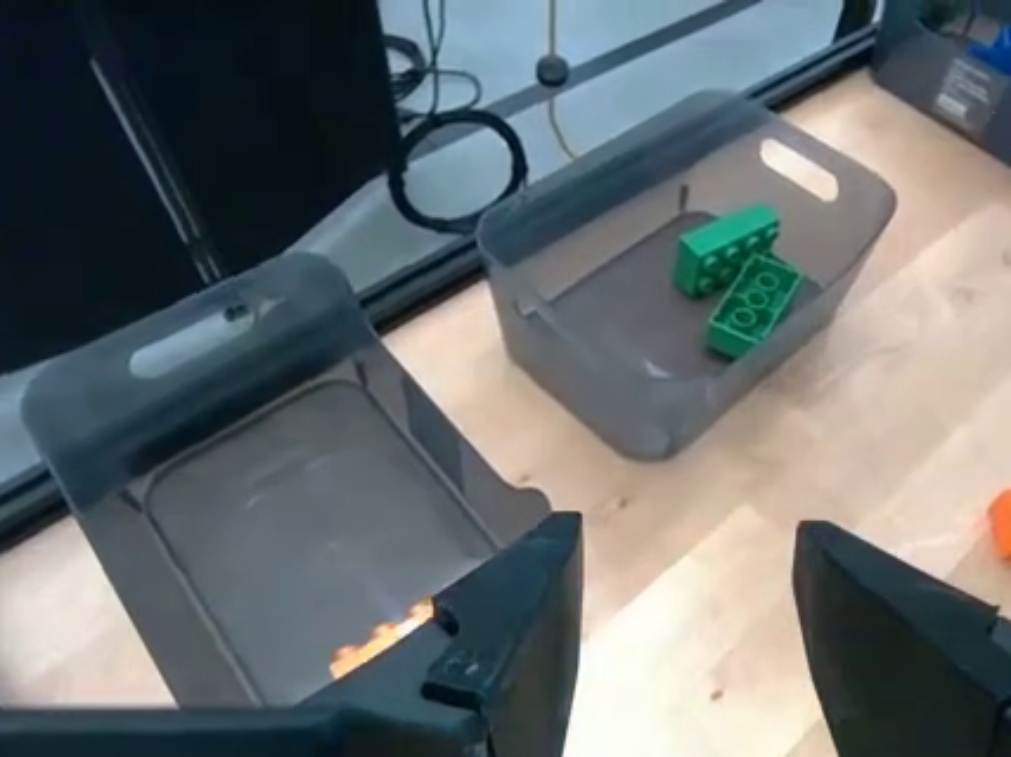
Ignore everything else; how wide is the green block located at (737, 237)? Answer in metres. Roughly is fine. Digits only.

0.03

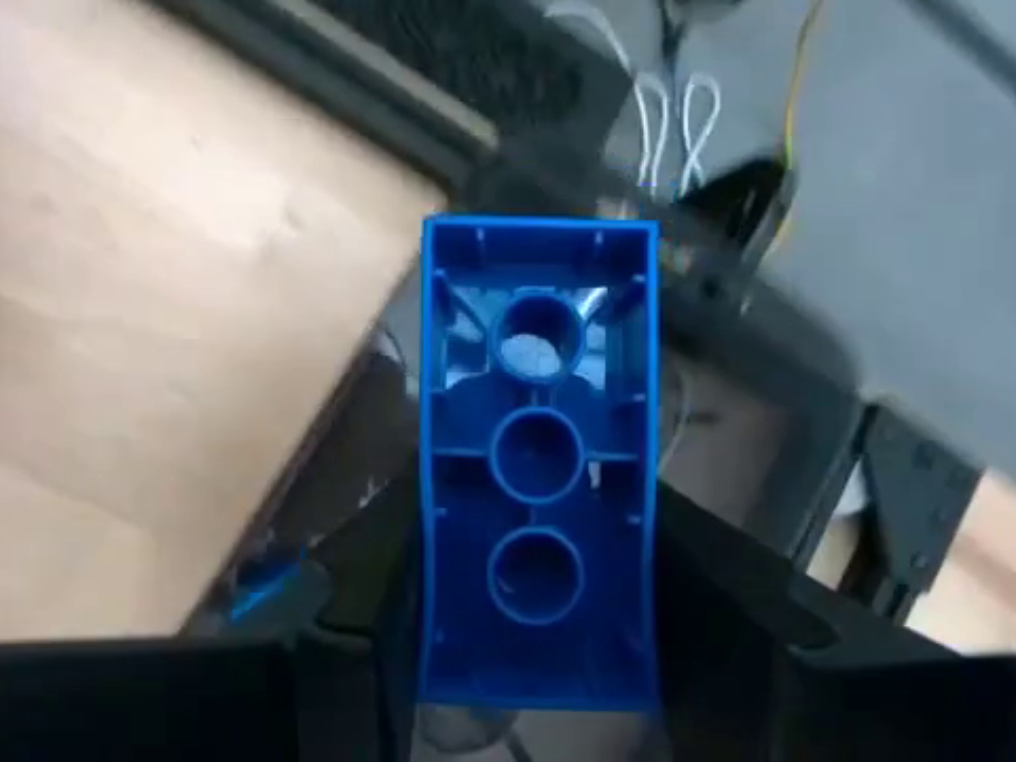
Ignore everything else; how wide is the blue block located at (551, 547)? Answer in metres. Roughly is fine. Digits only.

0.03

